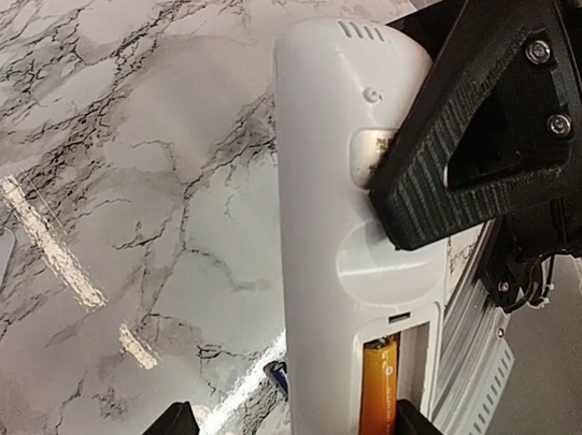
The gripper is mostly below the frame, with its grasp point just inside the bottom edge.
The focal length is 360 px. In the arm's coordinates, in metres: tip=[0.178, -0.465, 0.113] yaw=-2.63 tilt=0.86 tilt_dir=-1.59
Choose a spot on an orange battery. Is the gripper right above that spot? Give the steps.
Orange battery: at (379, 389)
Where the gripper would land: (290, 421)
Gap right in the image ≈ 0.009 m
Gap up in the image ≈ 0.011 m
Image right, in the arm's axes = (cos(yaw), sin(yaw)) = (cos(-2.63), sin(-2.63)) = (-0.872, -0.490)
Image up, in the arm's axes = (-sin(yaw), cos(yaw)) = (0.490, -0.872)
Move = gap right × image right + gap up × image up = 0.009 × (-0.872, -0.490) + 0.011 × (0.490, -0.872) = (-0.002, -0.014) m
Goal = tip + move = (0.178, -0.465) + (-0.002, -0.014) = (0.176, -0.479) m
Length of the move = √((-0.002)² + (-0.014)²) = 0.014 m
Lined up (within 0.02 m)? 0.014 < 0.02, so yes
